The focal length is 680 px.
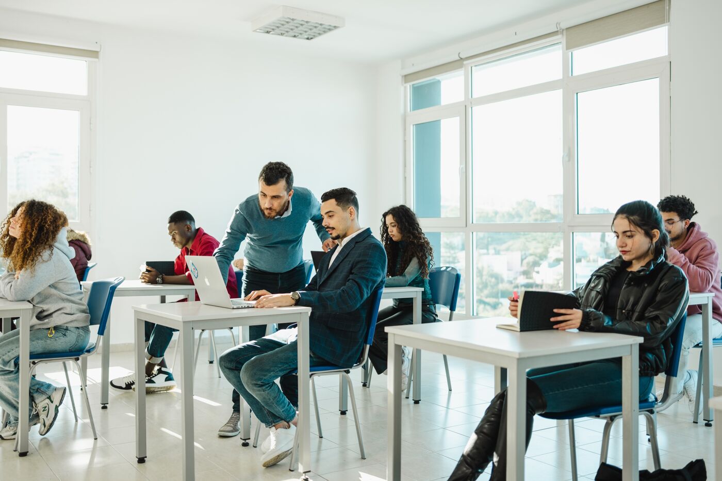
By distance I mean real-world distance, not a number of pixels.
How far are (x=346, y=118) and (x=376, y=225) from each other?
3.83ft

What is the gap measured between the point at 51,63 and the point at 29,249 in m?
3.02

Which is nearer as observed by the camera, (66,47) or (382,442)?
(382,442)

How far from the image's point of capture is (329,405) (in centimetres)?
406

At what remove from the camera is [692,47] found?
4.47m

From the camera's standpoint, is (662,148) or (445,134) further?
(445,134)

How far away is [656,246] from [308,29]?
4.05m

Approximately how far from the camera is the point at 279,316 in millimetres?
2664

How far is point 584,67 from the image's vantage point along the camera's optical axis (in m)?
5.23

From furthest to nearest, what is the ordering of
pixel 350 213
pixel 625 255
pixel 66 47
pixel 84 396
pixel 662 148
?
pixel 66 47
pixel 662 148
pixel 84 396
pixel 350 213
pixel 625 255

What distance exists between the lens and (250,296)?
2.90 metres

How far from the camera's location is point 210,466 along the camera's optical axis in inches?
114

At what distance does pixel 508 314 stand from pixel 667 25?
8.43ft

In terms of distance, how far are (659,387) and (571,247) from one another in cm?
124

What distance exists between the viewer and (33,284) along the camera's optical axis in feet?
10.2

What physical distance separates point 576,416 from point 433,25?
14.1 ft

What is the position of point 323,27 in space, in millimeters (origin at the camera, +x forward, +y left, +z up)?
(5637, 316, 1781)

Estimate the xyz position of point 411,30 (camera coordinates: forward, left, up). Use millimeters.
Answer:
(5902, -444, 1833)

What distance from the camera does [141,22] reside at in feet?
18.6

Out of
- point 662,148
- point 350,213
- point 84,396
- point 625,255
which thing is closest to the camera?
point 625,255

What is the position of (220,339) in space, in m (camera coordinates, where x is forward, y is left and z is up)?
(6.22, 1.29, -0.91)

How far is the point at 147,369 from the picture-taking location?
14.5 ft
